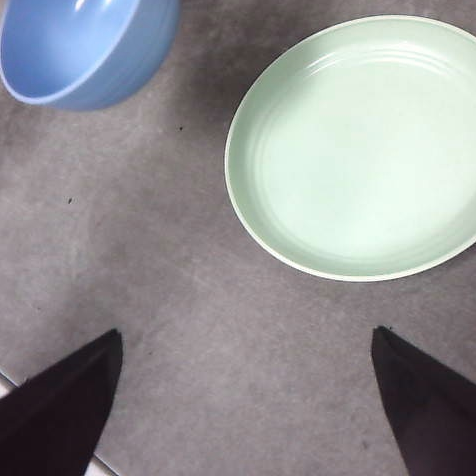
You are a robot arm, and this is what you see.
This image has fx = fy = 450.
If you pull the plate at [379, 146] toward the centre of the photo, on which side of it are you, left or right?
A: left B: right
A
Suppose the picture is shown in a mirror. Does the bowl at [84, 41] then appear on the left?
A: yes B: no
B
